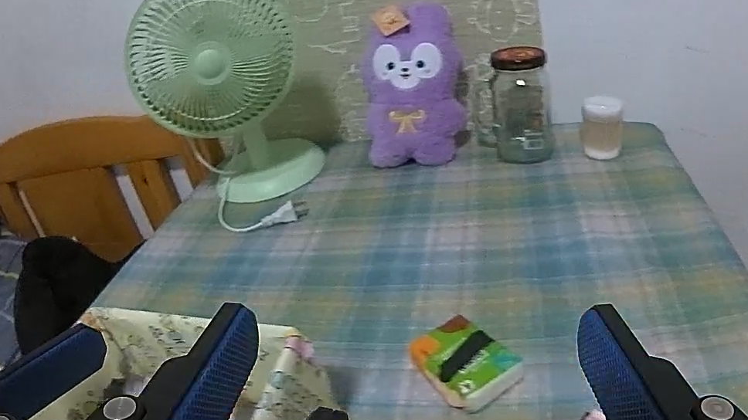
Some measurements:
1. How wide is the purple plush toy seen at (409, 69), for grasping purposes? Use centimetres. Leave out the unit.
11.8
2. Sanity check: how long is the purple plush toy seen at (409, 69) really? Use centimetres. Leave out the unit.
21.6
